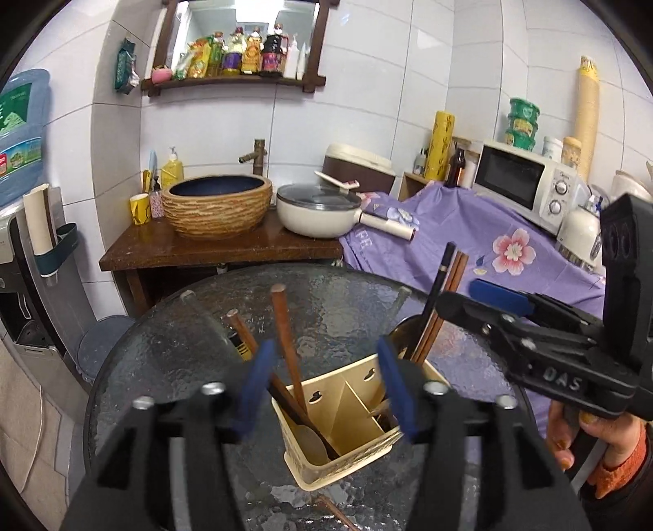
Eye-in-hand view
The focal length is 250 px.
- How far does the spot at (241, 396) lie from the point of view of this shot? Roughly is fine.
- The spot at (241, 396) sits about 7cm away.
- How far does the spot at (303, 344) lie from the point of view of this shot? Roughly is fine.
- The spot at (303, 344) sits about 43cm away.
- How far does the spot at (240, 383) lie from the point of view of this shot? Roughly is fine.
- The spot at (240, 383) sits about 8cm away.
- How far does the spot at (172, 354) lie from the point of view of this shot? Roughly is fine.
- The spot at (172, 354) sits about 35cm away.
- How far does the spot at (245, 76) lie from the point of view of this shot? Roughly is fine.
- The spot at (245, 76) sits about 68cm away.
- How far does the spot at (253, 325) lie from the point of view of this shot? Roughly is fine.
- The spot at (253, 325) sits about 45cm away.
